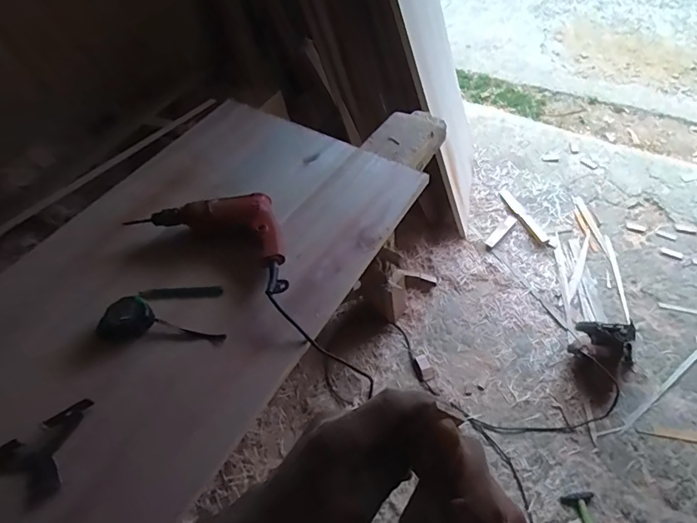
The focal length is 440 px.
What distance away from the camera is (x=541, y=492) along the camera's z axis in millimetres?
1205

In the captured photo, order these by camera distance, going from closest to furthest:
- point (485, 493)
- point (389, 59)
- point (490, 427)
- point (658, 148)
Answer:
point (485, 493), point (490, 427), point (389, 59), point (658, 148)

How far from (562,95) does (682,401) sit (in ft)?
6.172

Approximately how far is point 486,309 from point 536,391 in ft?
1.093

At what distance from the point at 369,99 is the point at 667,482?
1.530 m

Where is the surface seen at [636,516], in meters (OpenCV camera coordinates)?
(0.800, 0.706, 1.137)

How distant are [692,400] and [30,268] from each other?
1.773 m

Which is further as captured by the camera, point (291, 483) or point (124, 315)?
point (124, 315)

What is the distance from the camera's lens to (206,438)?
67.0 cm

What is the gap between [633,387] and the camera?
1334 millimetres

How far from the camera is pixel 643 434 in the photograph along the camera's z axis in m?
1.247

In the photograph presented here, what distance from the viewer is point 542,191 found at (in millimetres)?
1905

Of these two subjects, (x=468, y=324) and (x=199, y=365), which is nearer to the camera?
(x=199, y=365)

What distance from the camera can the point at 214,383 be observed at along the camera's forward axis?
2.325 ft

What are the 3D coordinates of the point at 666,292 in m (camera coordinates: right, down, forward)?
(1.198, 0.116, 1.530)

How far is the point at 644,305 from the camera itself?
1516 millimetres

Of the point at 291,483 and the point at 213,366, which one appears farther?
the point at 213,366

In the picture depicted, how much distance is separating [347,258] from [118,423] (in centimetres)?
43.9

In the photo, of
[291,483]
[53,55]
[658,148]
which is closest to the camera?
[291,483]

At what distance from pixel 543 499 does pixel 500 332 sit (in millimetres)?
526

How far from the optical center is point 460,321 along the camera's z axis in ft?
5.072

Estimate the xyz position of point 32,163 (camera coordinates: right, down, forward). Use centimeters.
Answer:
(-65.8, -20.6, 100.1)

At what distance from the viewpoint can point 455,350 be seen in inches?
58.54
